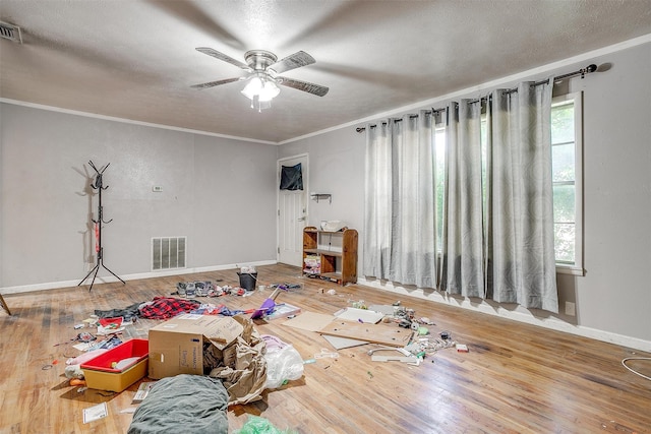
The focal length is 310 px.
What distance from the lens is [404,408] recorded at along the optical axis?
6.02 ft

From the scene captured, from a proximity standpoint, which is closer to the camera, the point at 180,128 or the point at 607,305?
the point at 607,305

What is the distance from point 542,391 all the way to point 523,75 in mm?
2943

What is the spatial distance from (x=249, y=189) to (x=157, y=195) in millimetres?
1699

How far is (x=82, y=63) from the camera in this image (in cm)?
307

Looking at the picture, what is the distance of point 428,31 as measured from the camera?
8.22ft

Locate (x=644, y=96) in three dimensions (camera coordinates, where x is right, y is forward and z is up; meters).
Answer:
(2.64, 2.60, 1.00)

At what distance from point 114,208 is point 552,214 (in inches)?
228

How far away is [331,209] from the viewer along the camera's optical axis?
554 centimetres

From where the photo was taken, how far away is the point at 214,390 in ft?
5.86

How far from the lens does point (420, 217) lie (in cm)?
403

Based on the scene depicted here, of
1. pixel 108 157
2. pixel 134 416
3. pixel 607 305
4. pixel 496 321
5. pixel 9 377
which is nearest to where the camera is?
pixel 134 416

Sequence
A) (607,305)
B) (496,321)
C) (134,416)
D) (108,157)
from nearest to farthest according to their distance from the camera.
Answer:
(134,416) < (607,305) < (496,321) < (108,157)

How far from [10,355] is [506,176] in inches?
184

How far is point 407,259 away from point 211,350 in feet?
9.20

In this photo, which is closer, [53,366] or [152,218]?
[53,366]

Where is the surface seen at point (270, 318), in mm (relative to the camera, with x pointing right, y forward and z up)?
(-586, 3312, -1076)

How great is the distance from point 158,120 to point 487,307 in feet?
17.7

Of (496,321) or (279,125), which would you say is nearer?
(496,321)

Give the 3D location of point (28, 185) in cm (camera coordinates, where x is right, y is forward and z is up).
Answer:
(-409, 432, 43)

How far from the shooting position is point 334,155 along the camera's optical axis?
5.45m

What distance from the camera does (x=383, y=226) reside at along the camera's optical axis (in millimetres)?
4508

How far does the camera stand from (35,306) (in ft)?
12.0
